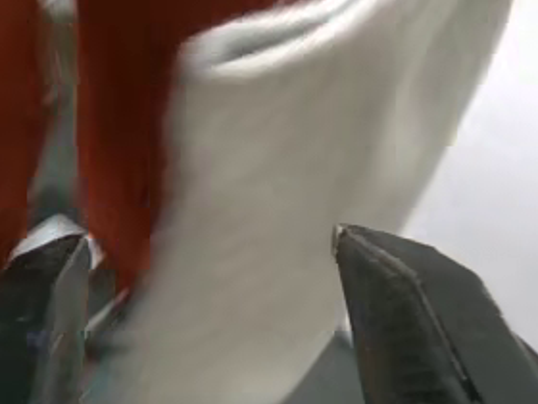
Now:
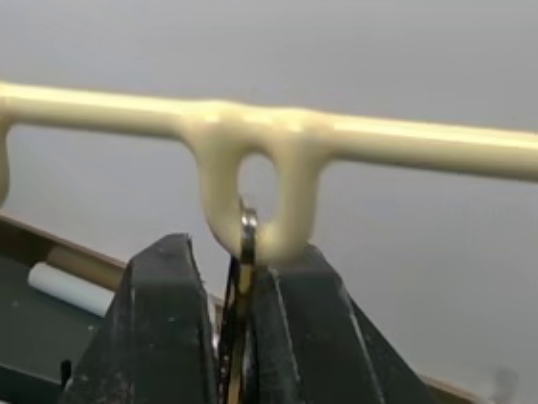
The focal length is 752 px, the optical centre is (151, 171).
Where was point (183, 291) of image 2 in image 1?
on the gripper
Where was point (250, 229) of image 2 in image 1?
moved
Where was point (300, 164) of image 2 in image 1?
moved
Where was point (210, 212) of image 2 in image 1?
moved
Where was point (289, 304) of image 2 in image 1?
on the gripper
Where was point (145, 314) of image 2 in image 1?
on the gripper
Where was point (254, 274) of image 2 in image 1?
on the gripper
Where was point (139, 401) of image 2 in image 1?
on the gripper
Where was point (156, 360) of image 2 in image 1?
on the gripper
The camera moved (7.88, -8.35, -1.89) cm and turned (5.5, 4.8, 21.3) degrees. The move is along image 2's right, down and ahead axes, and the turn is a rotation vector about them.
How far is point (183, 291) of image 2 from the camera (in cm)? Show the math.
Match in image 1: it moves with the camera, so can't triangulate
Depth ≈ 7.8 cm
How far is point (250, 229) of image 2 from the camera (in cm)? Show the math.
Match in image 1: it moved, so can't triangulate
Depth ≈ 8.4 cm
